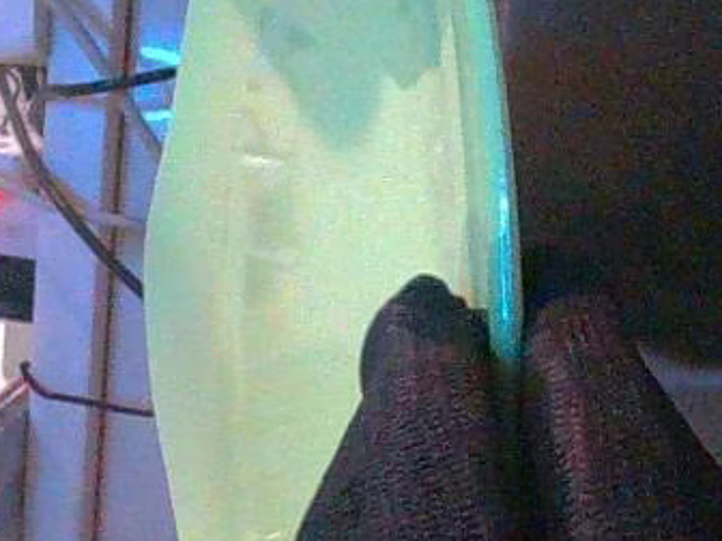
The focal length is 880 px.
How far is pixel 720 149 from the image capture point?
41.3cm

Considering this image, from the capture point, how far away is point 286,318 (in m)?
0.208

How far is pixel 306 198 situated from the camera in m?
0.196

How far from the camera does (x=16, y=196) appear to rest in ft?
1.718

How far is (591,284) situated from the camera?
3.38 inches

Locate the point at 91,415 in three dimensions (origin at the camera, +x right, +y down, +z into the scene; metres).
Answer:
(-0.159, 0.087, 0.526)

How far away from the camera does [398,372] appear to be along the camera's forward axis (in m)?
0.077

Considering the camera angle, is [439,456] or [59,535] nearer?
[439,456]

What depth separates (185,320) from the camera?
262 millimetres

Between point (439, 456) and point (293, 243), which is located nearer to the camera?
point (439, 456)

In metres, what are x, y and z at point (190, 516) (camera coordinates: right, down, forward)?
(-0.048, 0.070, 0.249)

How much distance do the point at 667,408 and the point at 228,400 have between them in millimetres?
178

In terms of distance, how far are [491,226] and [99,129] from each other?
1.452 ft

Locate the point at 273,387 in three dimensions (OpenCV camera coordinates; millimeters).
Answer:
(-21, 29, 214)

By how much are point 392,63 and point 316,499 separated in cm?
10.0

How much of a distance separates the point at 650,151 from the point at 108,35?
11.62 inches

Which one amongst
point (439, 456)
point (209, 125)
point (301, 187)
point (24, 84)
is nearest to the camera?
point (439, 456)

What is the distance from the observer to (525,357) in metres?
0.081

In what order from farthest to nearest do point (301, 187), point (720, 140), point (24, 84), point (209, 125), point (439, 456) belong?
1. point (24, 84)
2. point (720, 140)
3. point (209, 125)
4. point (301, 187)
5. point (439, 456)

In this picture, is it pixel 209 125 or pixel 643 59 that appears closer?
pixel 209 125

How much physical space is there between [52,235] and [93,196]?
0.034 meters

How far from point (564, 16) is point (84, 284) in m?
0.304

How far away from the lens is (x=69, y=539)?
0.537 meters
